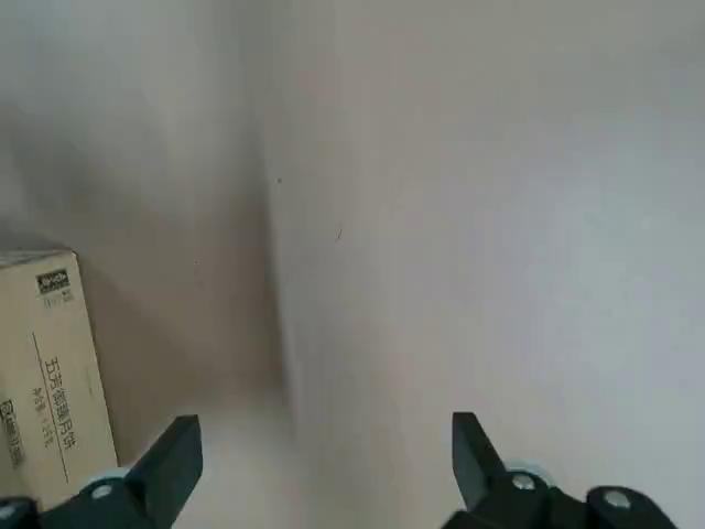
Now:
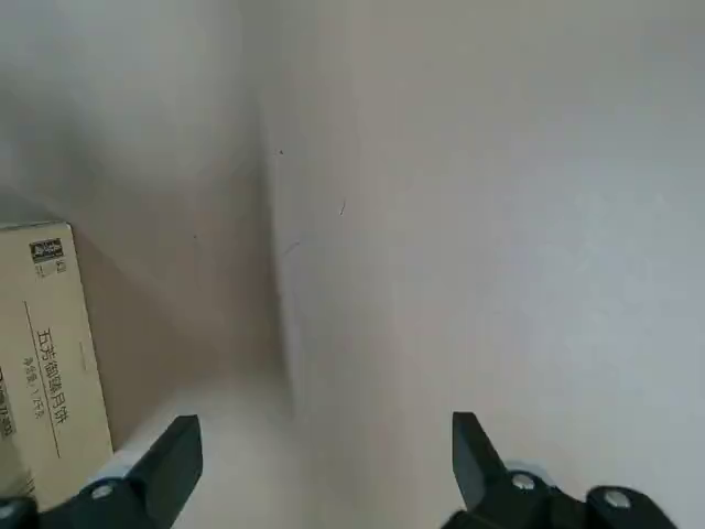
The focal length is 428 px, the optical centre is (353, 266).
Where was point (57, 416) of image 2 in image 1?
[66, 442]
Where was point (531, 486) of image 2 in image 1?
on the gripper
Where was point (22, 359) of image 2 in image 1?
[31, 389]
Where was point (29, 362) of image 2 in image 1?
[38, 391]
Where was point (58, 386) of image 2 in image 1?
[66, 413]
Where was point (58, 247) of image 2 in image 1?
[64, 277]
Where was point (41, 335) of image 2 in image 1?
[49, 365]
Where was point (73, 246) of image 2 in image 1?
[78, 275]
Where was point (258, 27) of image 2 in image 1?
[254, 59]
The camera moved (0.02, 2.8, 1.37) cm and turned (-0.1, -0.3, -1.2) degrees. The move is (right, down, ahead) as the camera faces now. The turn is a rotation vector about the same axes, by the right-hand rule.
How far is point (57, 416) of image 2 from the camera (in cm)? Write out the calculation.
Same point in image 1: (66, 442)
Lens distortion: small
With the camera's turn undone = (66, 442) rotated by (0.1, 0.3, 1.2) degrees = (66, 435)
Shift in y = 435 - 416 = 19 px
Pixels from centre = 435 - 266 = 169 px
Depth = (focal length * move down - pixels from centre * move ahead) / shift = (428 * 2.8 - 169 * 1.37) / 19 = (1198.4 - 231.53) / 19 = 966.87 / 19 = 50.9 cm
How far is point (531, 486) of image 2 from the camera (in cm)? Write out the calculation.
Same point in image 1: it moves with the camera, so can't triangulate
Depth by eye: about 9.4 cm
